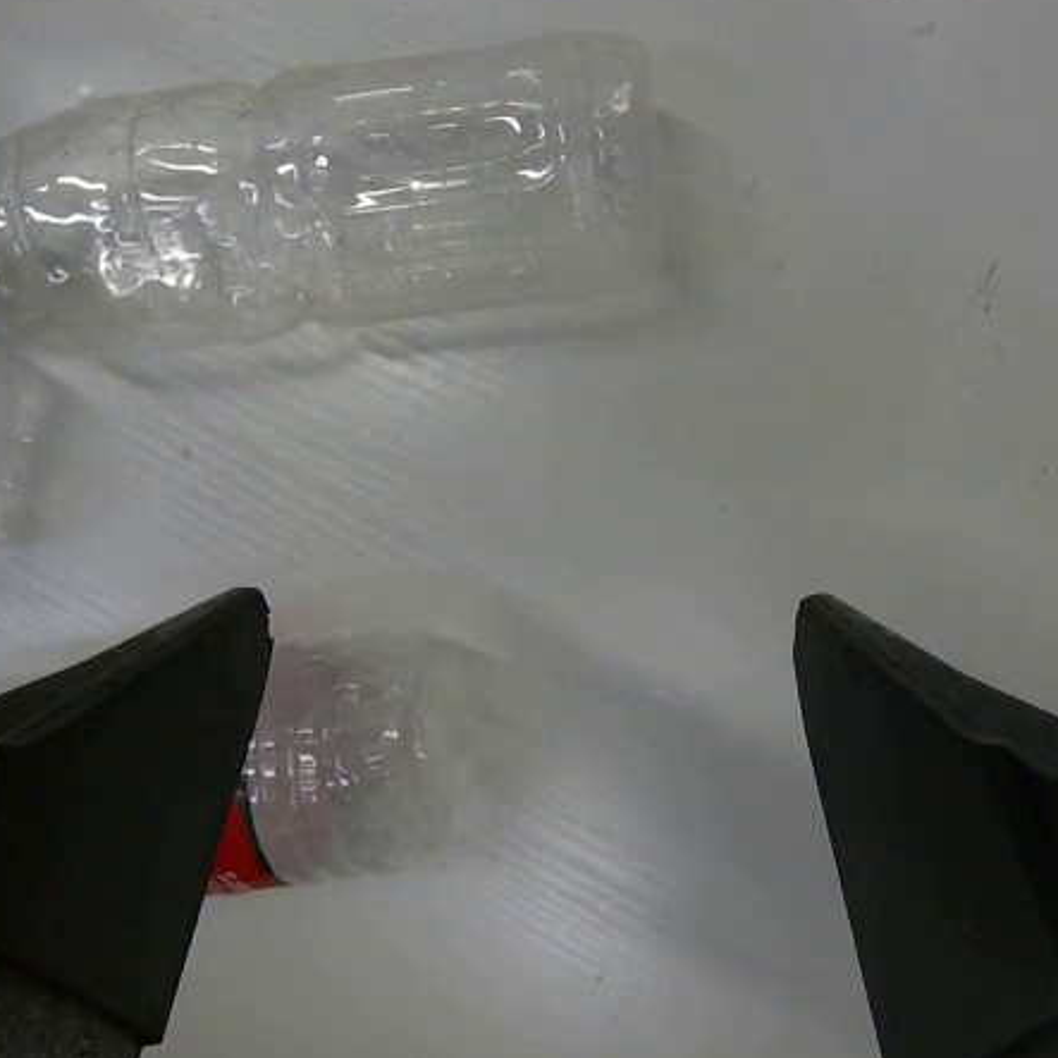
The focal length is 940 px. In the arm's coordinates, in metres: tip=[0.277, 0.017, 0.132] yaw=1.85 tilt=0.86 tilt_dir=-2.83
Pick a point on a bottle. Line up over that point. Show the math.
Bottle: pixel (411, 187)
Where the gripper would land: (563, 555)
Gap right in the picture: about -0.044 m
Gap up in the picture: about 0.104 m
Picture right, in the arm's axes = (cos(yaw), sin(yaw)) = (cos(1.85), sin(1.85)) = (-0.276, 0.961)
Picture up, in the arm's axes = (-sin(yaw), cos(yaw)) = (-0.961, -0.276)
Move = gap right * picture right + gap up * picture up = -0.044 * (-0.276, 0.961) + 0.104 * (-0.961, -0.276) = (-0.088, -0.071) m
New position = tip + move = (0.277, 0.017) + (-0.088, -0.071) = (0.189, -0.054) m
Distance to move = sqrt((-0.088)^2 + (-0.071)^2) = 0.113 m
Lined up to begin with (within 0.02 m)? 0.113 >= 0.02, so no
